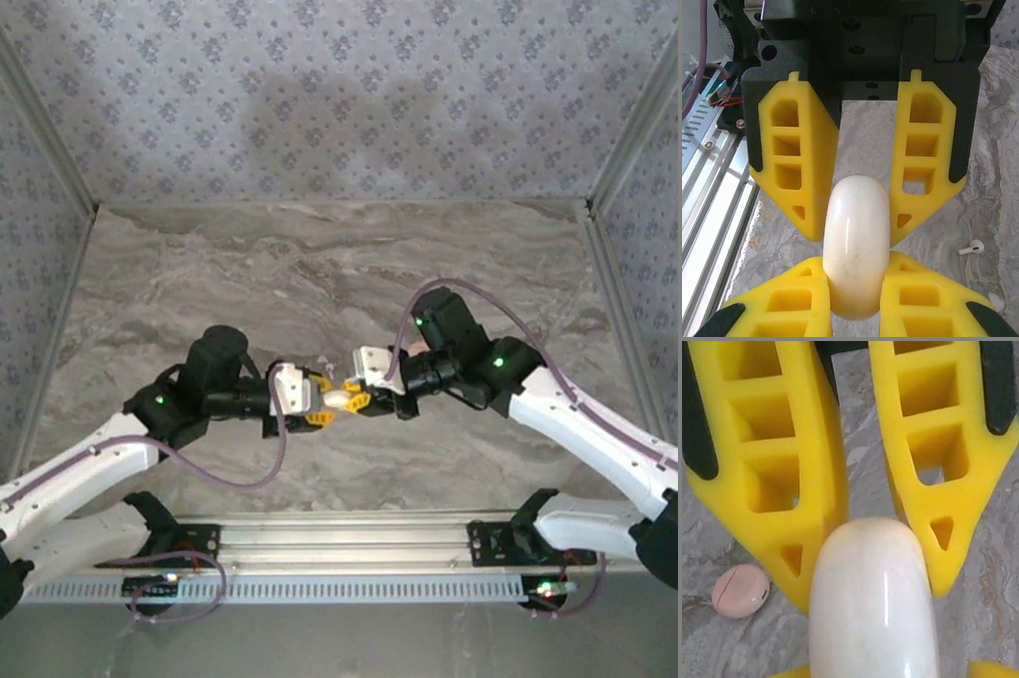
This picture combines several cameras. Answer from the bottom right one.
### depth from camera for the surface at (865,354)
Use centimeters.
61.5 cm.

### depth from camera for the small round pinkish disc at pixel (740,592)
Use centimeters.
37.4 cm.

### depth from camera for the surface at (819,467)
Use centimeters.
8.2 cm.

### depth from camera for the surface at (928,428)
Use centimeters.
8.0 cm.

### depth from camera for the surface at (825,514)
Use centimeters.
8.3 cm.

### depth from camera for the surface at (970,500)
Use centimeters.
8.1 cm.

